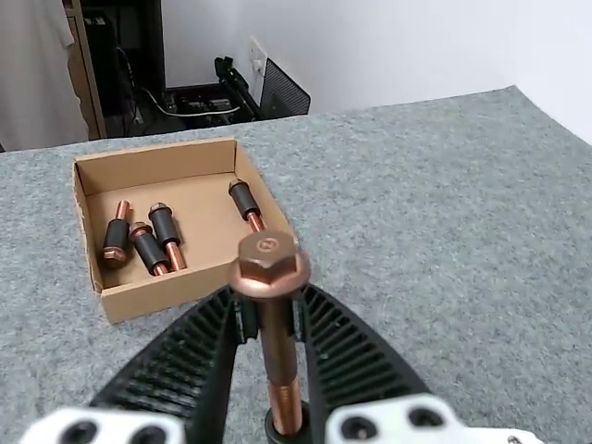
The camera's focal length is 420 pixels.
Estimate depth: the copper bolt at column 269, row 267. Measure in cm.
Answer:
11.7 cm.
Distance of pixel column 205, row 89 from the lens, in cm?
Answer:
174.9 cm.
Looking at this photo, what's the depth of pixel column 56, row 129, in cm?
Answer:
96.9 cm.
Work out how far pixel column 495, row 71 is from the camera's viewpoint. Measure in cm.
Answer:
70.8 cm.
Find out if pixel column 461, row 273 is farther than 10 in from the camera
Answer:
Yes.
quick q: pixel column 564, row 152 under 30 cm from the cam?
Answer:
No.
